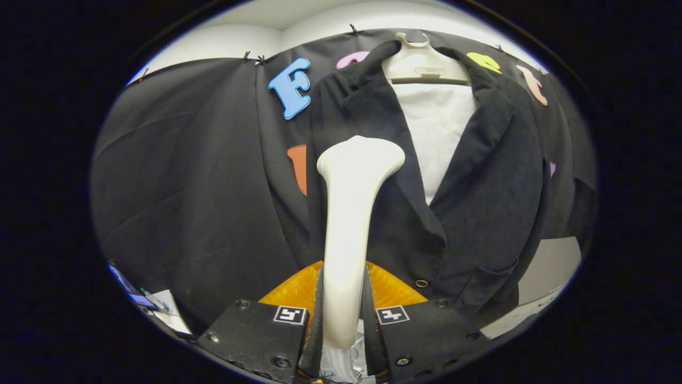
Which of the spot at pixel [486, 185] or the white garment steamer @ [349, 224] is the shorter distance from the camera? The white garment steamer @ [349, 224] is closer.
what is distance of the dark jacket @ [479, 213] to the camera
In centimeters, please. Roughly 18.2 cm from the viewpoint.
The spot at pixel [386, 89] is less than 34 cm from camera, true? yes
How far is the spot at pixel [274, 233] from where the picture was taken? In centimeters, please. Approximately 90.7 cm.
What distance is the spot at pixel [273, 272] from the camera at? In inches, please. About 36.0 in.
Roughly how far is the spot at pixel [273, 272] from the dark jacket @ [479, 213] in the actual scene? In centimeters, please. 111.5 cm
